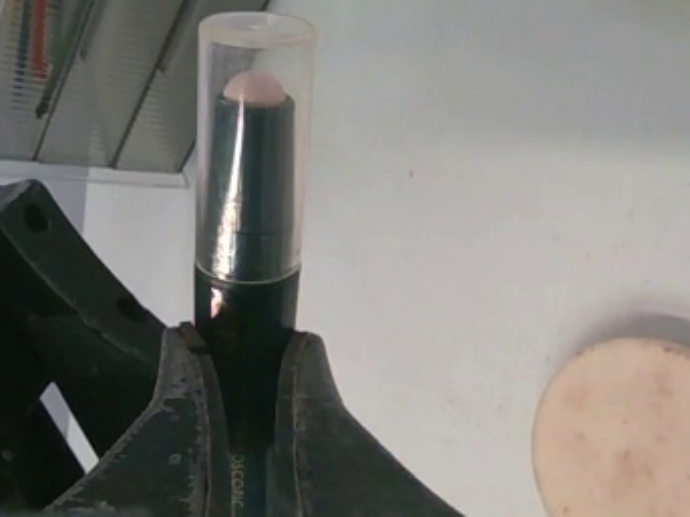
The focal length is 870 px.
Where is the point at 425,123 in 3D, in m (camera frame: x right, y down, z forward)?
(0.037, -0.064, 0.415)

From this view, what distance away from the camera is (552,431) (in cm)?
34.2

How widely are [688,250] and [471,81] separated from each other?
0.127 m

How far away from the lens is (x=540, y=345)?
362 mm

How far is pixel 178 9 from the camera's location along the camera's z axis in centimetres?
48.1

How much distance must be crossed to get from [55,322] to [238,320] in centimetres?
9.3

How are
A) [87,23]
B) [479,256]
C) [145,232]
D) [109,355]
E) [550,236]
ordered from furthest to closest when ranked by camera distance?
1. [145,232]
2. [87,23]
3. [479,256]
4. [550,236]
5. [109,355]

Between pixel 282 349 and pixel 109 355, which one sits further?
pixel 109 355

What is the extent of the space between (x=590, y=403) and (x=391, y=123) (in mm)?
173

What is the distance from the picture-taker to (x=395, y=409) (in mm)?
428

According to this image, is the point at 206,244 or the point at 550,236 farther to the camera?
the point at 550,236

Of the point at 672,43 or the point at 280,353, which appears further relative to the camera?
the point at 672,43

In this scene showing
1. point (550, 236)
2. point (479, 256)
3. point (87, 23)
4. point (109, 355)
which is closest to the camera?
point (109, 355)

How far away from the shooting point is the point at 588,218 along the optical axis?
13.62 inches

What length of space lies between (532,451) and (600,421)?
0.149 feet

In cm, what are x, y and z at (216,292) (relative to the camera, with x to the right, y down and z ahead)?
(-2.0, 0.5, 12.9)

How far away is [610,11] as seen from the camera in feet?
1.113

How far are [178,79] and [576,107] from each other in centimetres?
26.2

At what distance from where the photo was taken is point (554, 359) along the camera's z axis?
0.357 m

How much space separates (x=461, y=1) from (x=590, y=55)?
0.078 metres

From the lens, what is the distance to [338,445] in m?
0.096

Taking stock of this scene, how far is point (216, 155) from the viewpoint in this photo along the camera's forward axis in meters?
0.123

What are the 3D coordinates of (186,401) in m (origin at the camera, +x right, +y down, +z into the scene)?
(-0.020, 0.018, 0.108)
